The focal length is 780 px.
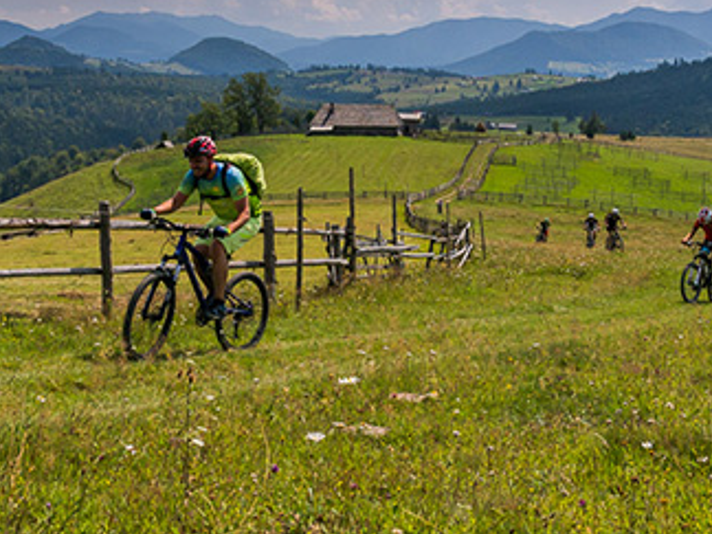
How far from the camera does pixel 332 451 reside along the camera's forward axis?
19.1 ft

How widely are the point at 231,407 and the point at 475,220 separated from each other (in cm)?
5513

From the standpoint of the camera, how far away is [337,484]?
5.04 m

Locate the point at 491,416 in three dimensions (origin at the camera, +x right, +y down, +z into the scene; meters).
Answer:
(1.22, 1.35, 7.33)

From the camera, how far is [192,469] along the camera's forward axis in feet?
17.1

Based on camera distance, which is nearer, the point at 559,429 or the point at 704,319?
the point at 559,429

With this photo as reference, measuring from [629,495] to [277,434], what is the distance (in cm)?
258

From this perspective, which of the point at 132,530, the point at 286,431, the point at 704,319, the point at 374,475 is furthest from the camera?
the point at 704,319

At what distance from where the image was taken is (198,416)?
662cm

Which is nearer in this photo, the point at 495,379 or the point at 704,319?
the point at 495,379

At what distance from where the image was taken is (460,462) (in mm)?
5696

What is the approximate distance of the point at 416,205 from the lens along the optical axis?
74.8 meters

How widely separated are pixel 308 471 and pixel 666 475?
247 cm

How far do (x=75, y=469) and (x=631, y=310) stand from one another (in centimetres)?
1528

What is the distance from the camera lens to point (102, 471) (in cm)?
504

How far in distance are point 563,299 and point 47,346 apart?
1270 cm

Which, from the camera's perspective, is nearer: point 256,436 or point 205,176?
point 256,436

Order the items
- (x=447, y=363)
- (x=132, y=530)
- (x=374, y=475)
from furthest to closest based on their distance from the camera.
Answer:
(x=447, y=363), (x=374, y=475), (x=132, y=530)

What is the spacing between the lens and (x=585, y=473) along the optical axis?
5649 millimetres

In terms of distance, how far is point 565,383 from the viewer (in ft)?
27.5

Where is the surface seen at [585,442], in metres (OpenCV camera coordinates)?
(1.77, 1.35, 6.30)

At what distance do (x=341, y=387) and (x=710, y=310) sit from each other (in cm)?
1218

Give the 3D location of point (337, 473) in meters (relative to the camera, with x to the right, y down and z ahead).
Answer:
(-0.14, 1.35, 5.24)
